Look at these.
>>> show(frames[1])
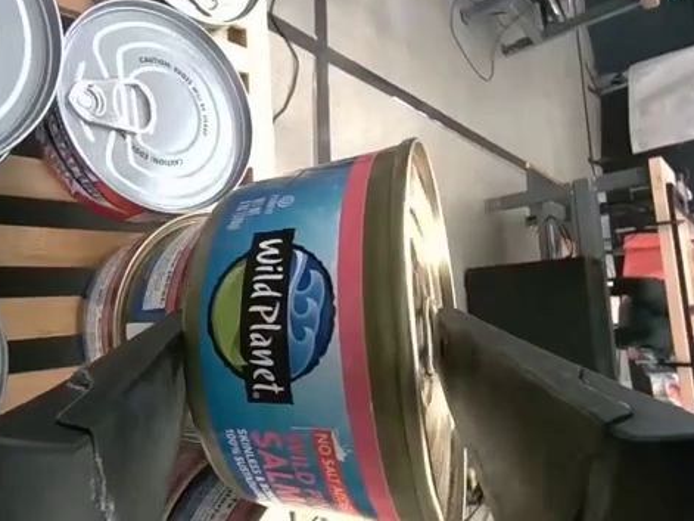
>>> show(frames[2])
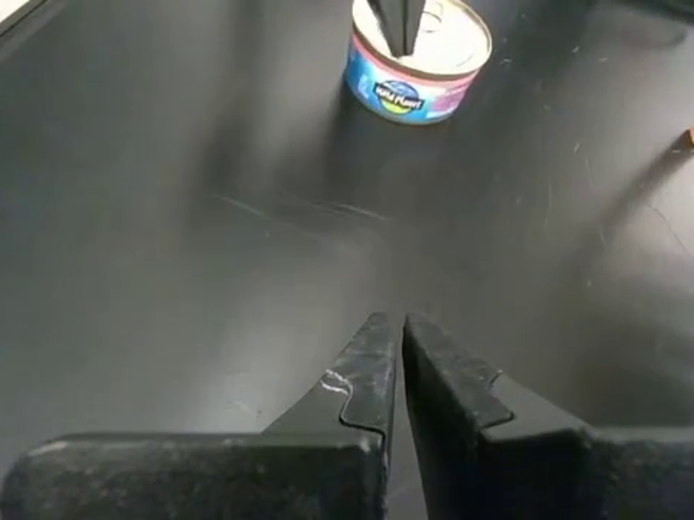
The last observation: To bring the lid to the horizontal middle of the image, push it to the left.
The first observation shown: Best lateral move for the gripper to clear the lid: right.
